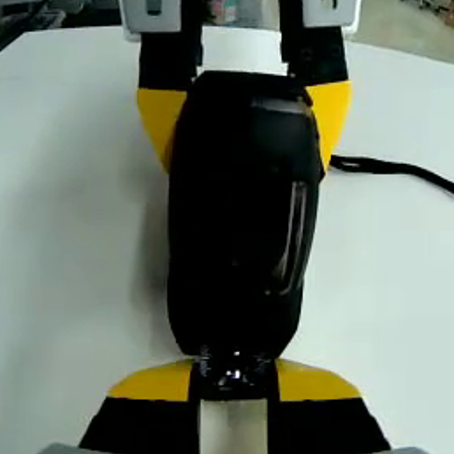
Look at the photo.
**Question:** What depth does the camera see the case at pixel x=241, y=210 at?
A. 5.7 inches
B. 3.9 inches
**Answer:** B.

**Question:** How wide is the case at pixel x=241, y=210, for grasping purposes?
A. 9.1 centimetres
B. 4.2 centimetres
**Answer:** B.

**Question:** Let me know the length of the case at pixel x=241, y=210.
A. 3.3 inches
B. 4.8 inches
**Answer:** A.

